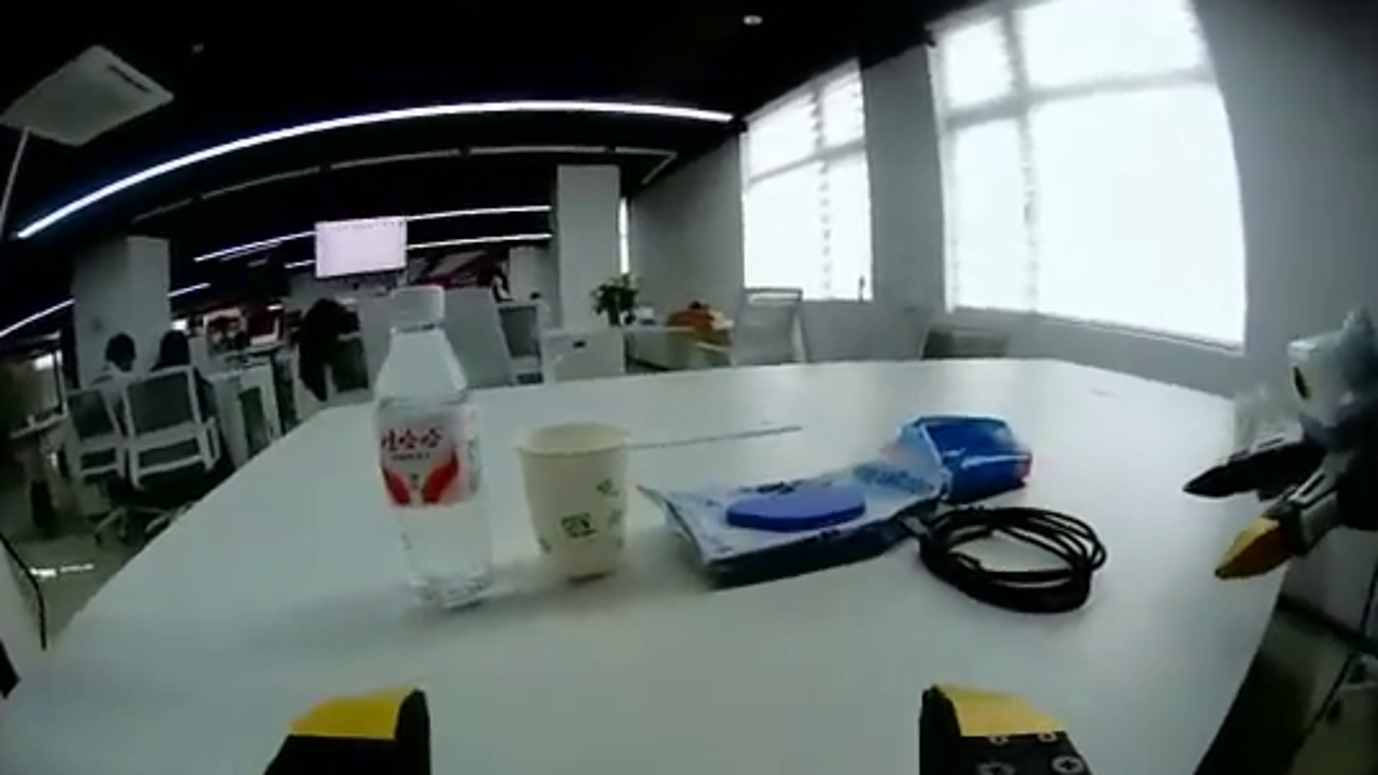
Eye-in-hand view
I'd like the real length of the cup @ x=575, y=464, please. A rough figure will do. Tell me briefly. around 0.10 m
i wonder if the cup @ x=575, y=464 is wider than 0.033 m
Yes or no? yes
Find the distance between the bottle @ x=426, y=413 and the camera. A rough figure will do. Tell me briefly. 0.25 m, roughly.
